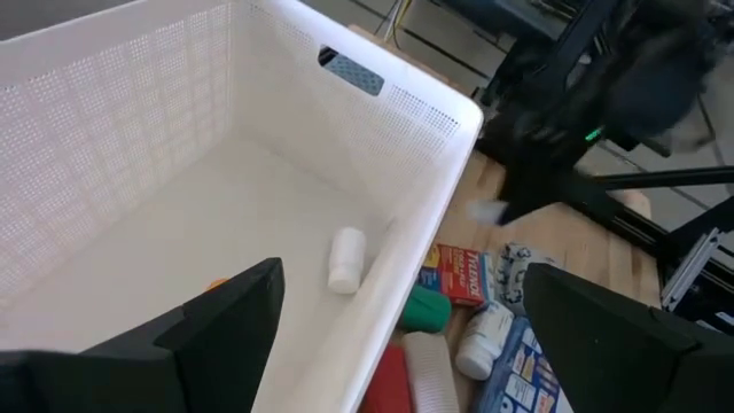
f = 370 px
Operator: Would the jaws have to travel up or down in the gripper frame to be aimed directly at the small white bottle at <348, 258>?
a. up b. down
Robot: b.
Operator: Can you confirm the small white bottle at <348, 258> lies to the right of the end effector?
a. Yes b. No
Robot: b.
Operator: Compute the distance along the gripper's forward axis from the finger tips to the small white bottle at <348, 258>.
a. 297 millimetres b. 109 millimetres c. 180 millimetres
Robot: a.
